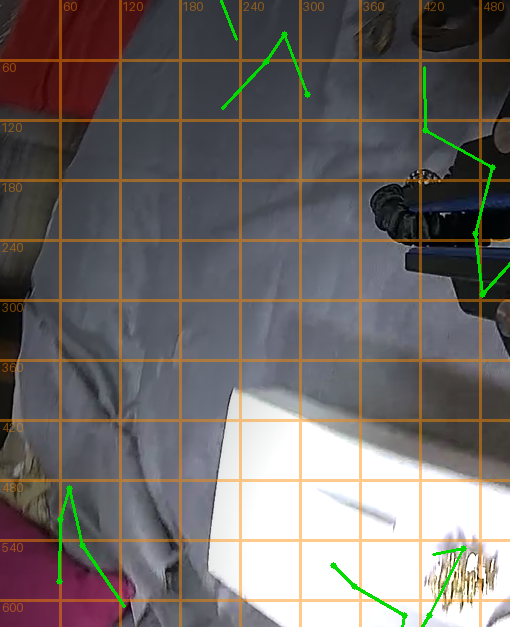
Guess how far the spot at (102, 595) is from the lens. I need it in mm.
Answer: The spot at (102, 595) is at a depth of 405 millimetres.
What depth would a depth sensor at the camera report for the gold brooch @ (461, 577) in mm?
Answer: Along the camera's viewing axis, the gold brooch @ (461, 577) is 194 millimetres out.
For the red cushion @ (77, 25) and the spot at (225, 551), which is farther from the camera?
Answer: Comparing how far the red cushion @ (77, 25) and the spot at (225, 551) are from the camera, the farther is the red cushion @ (77, 25).
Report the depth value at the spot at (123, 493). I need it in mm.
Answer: Seen from the camera, the spot at (123, 493) lies at a depth of 475 millimetres.
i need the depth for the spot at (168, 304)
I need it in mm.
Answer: The camera depth at the spot at (168, 304) is 471 millimetres.
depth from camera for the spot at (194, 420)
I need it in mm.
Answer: The spot at (194, 420) has a depth from the camera of 399 millimetres.
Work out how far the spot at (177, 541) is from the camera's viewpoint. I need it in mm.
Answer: Relative to the camera, the spot at (177, 541) sits at a depth of 432 millimetres.
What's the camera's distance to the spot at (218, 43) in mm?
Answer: The spot at (218, 43) sits 470 millimetres from the camera.
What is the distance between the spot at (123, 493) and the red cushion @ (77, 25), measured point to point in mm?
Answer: The red cushion @ (77, 25) lies at a distance from the spot at (123, 493) of about 799 millimetres.
